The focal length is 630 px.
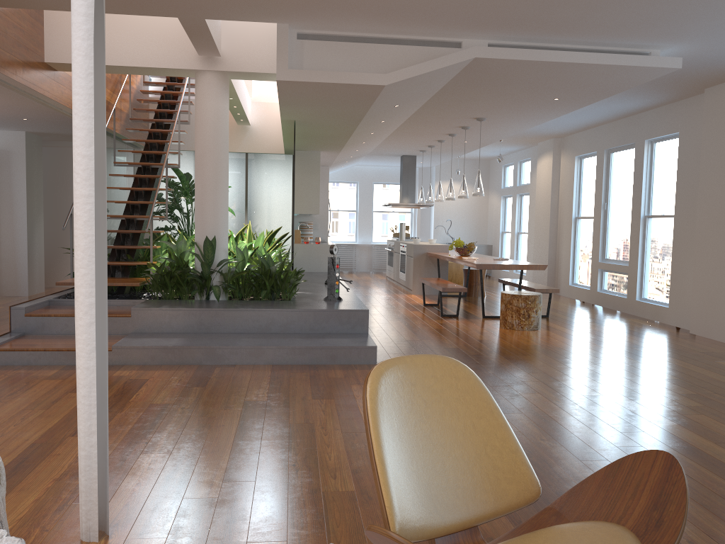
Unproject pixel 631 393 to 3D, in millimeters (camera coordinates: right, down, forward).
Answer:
(1894, 854, 4415)

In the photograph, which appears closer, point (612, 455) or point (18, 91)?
point (612, 455)

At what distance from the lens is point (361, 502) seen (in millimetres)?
2589

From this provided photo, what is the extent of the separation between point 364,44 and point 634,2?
203 cm

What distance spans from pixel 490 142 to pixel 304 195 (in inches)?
125

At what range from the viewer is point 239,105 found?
8.47 metres

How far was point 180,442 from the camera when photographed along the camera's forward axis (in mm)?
3243

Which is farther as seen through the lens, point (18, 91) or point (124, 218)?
point (124, 218)

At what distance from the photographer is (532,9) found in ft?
14.8

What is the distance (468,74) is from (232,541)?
4.65 meters

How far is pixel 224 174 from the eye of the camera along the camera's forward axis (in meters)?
6.17

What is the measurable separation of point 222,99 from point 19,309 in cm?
264

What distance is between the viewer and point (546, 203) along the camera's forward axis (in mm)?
11164

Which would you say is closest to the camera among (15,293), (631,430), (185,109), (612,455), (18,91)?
(612,455)

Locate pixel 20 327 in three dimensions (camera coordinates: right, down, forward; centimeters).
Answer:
(-294, 48, 539)

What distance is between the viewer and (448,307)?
29.2 ft

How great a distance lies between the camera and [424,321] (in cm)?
753

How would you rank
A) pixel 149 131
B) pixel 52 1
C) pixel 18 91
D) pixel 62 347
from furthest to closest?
pixel 149 131, pixel 18 91, pixel 62 347, pixel 52 1

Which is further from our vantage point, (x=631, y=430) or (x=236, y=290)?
(x=236, y=290)

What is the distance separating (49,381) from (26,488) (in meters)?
1.91

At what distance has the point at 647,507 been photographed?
1628 millimetres

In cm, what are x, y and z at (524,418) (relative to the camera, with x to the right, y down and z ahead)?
(98, 88, 377)

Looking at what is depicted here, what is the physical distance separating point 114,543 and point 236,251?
4301 mm
